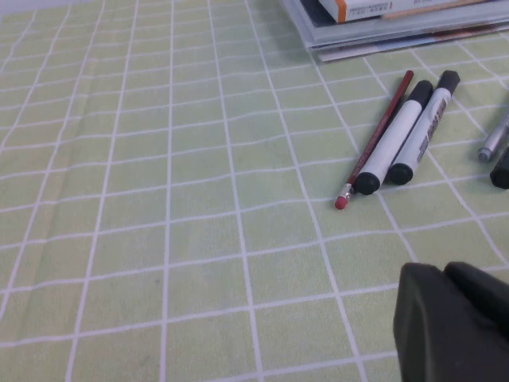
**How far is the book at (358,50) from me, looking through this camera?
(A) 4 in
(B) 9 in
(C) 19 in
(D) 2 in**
C

